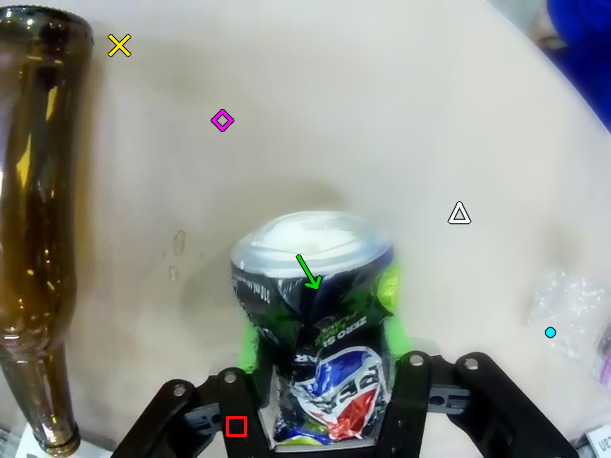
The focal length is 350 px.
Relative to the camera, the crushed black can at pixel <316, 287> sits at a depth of 106 mm.
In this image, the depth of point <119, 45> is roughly 110 mm.
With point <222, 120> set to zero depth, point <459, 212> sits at 36 mm.
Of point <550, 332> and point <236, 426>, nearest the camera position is point <236, 426>.
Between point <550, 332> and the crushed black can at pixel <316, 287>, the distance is 230 mm.
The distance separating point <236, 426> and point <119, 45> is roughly 141 mm.
